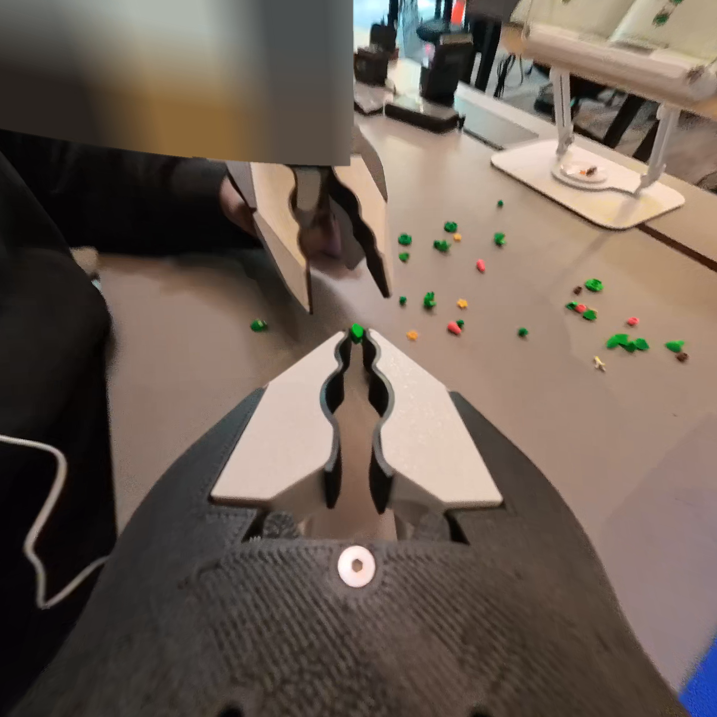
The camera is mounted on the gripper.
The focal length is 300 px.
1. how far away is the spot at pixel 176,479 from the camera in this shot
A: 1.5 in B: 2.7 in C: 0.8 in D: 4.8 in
B: 2.7 in
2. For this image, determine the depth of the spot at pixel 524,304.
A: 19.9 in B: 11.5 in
B: 11.5 in
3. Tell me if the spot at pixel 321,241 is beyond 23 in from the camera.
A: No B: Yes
A: No
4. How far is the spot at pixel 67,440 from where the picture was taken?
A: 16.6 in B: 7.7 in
B: 7.7 in
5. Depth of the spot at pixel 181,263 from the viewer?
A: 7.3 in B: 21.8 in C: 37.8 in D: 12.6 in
D: 12.6 in
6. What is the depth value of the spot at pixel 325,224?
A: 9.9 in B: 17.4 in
A: 9.9 in
